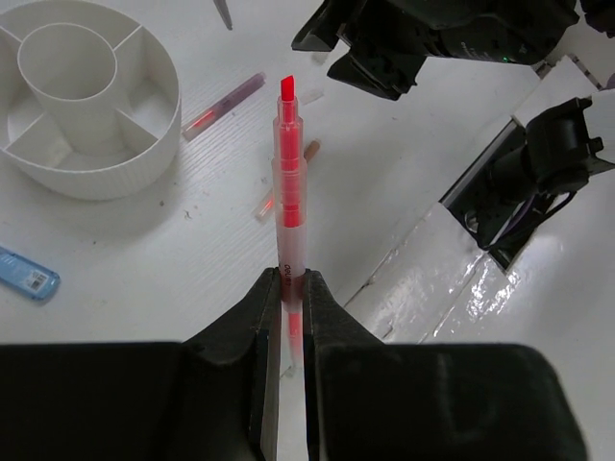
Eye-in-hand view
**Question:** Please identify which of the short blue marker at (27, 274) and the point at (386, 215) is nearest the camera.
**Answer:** the short blue marker at (27, 274)

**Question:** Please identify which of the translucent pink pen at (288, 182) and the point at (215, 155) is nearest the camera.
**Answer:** the translucent pink pen at (288, 182)

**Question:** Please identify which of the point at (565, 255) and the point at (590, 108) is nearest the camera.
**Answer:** the point at (590, 108)

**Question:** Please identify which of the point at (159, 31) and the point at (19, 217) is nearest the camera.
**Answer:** the point at (19, 217)

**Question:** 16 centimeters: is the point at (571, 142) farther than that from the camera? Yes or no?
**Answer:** yes

